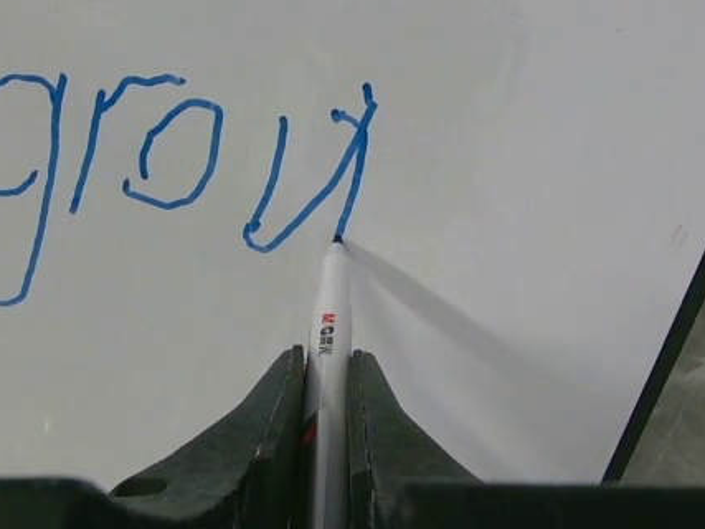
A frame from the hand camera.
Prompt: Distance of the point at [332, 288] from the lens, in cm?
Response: 17.9

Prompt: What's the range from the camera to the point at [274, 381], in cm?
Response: 12.4

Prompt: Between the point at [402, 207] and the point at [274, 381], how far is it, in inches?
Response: 3.0

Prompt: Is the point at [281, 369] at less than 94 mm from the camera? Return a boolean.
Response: false

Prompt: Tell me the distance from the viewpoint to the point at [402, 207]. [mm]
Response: 184

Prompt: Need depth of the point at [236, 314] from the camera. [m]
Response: 0.207

